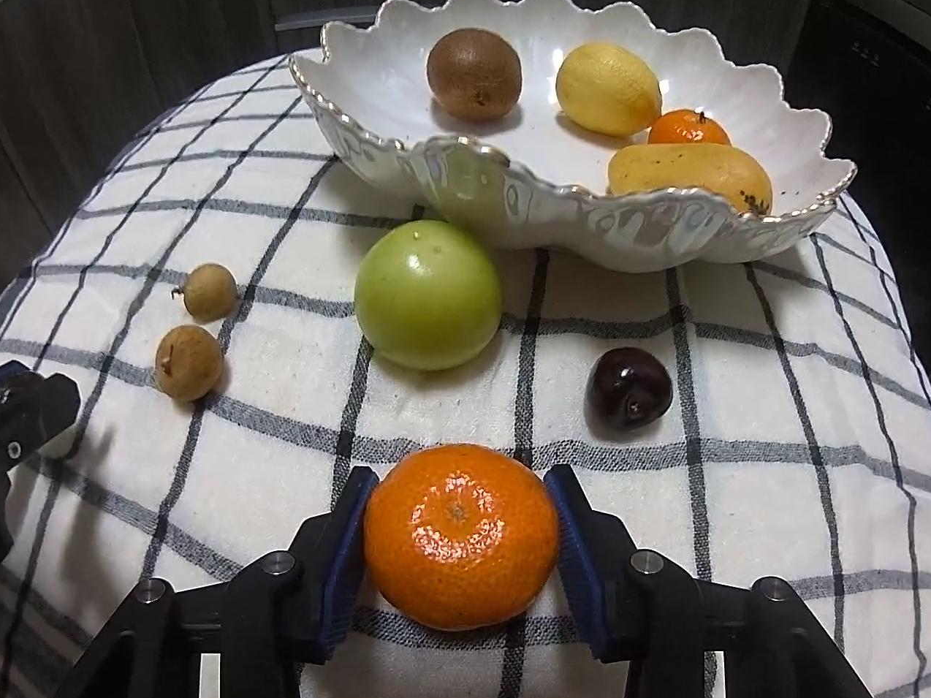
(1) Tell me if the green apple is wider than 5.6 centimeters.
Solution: No
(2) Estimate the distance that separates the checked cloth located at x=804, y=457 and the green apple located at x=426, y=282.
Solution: approx 15.3 centimeters
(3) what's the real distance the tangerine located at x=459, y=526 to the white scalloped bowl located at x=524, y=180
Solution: About 8.7 centimeters, straight-line.
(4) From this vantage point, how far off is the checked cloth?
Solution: Estimated at 13.3 centimeters.
